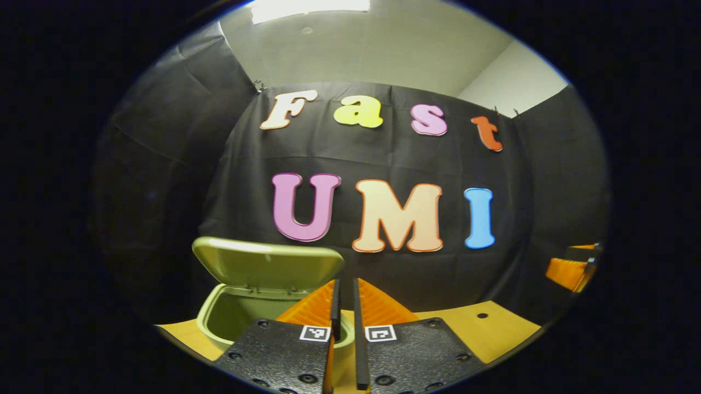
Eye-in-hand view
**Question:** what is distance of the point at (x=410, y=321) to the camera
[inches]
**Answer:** 2.9 in

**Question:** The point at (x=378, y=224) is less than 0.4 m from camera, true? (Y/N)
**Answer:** N

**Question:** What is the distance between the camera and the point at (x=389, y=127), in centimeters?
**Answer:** 73.7 cm

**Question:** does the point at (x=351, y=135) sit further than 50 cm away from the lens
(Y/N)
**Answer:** Y

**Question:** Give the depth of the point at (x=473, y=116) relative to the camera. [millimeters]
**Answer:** 723 mm

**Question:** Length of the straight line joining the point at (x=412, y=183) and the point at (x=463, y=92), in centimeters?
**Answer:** 219.7 cm

